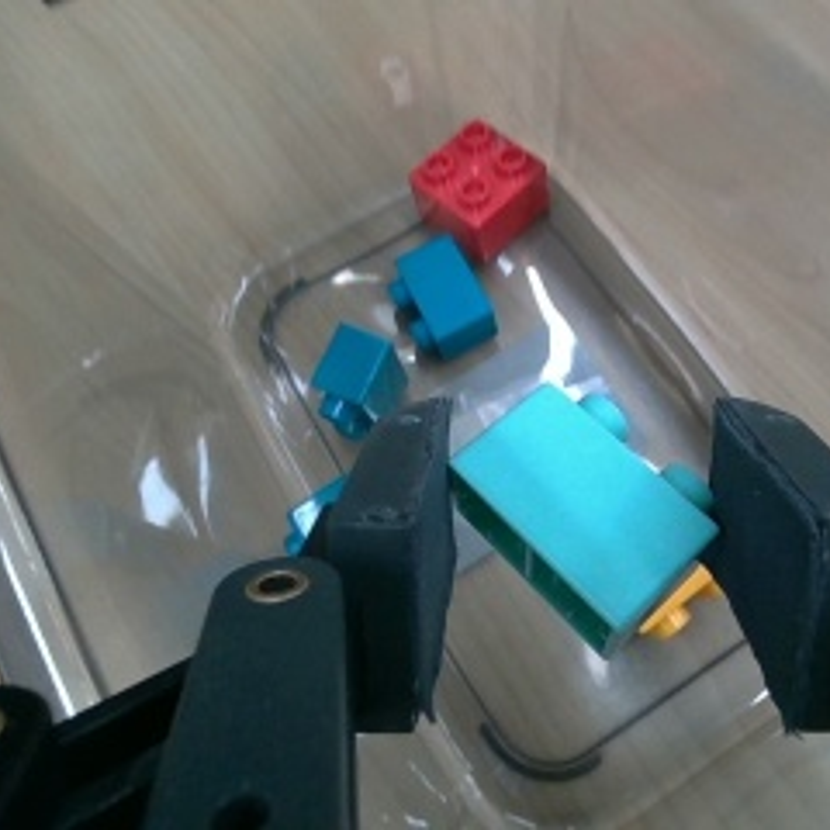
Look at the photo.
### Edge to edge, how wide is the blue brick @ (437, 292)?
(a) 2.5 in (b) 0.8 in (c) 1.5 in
(b) 0.8 in

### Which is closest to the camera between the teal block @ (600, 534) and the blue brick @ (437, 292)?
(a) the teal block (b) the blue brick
(a) the teal block

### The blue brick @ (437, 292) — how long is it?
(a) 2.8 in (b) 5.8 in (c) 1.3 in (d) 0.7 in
(c) 1.3 in

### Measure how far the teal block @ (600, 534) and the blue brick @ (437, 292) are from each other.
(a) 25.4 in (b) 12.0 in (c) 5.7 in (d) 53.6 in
(c) 5.7 in

